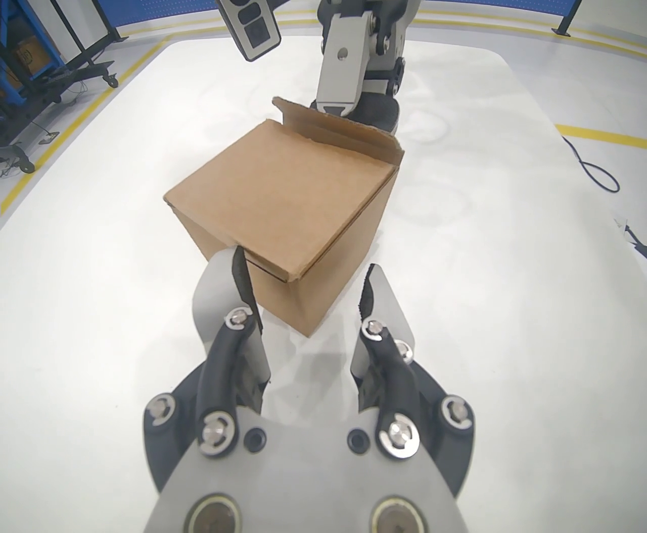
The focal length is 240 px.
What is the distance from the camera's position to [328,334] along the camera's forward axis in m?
0.158

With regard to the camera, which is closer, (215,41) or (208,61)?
(208,61)

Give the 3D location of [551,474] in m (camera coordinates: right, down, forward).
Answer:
(0.131, 0.110, 0.114)

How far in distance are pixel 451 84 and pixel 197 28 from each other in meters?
3.222

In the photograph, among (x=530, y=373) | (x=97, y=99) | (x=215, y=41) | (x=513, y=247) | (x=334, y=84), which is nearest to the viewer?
(x=334, y=84)

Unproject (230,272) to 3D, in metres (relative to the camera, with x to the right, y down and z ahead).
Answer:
(-0.029, 0.001, 0.089)

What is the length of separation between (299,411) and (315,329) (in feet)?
0.161

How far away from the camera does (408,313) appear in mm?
163

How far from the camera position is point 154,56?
1.984 m

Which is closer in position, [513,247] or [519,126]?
[513,247]

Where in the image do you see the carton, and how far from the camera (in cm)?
[282, 201], 10.9 cm

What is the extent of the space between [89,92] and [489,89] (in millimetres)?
2748

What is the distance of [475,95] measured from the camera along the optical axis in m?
0.302

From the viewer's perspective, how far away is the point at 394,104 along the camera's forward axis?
14.2cm

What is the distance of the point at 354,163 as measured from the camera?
12.5cm

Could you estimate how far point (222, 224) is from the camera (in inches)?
4.12

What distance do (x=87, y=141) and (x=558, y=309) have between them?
1.649ft

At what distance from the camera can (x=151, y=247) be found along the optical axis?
0.648 feet
